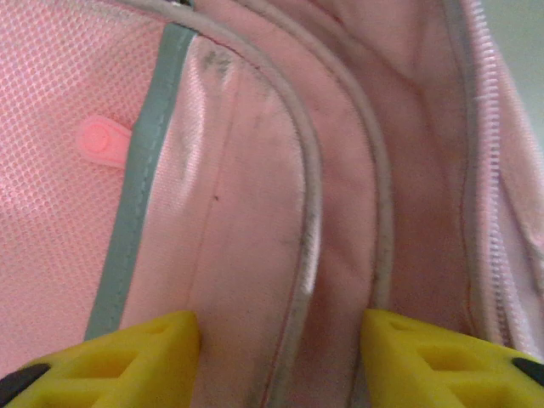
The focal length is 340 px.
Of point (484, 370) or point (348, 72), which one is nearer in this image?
point (484, 370)

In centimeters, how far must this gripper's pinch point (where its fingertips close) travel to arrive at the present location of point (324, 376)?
2.0

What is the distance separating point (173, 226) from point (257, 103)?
4.2 cm

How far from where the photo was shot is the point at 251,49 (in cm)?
9.2

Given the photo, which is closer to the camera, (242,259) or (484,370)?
(484,370)

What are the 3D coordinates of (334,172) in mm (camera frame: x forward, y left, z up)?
(96, -18, 9)

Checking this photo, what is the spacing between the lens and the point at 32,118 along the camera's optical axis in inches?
3.77

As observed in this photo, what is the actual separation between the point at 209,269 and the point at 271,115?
4.7cm

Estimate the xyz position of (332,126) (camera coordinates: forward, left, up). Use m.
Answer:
(0.096, -0.017, 0.022)

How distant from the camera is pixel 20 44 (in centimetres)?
9.2

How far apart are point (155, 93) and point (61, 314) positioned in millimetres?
73

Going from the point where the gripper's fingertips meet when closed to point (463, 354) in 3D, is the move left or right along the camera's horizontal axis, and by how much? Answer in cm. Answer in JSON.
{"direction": "right", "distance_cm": 3.8}

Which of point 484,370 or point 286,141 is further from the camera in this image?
point 286,141

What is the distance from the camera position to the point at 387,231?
94 millimetres

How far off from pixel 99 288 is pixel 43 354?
2.9 cm

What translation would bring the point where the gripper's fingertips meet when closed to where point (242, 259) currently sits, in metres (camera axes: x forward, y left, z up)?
(0.000, 0.010, 0.019)

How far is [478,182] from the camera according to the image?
78 millimetres

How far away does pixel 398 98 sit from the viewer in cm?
9.3

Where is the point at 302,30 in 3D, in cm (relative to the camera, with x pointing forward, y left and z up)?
(9.5, -0.9, 5.0)

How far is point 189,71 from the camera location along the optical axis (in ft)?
0.304

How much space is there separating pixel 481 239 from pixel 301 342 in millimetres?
54

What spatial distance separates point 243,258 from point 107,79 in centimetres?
6.4

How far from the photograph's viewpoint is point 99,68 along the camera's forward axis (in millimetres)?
94

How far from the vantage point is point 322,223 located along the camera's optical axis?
0.094 m
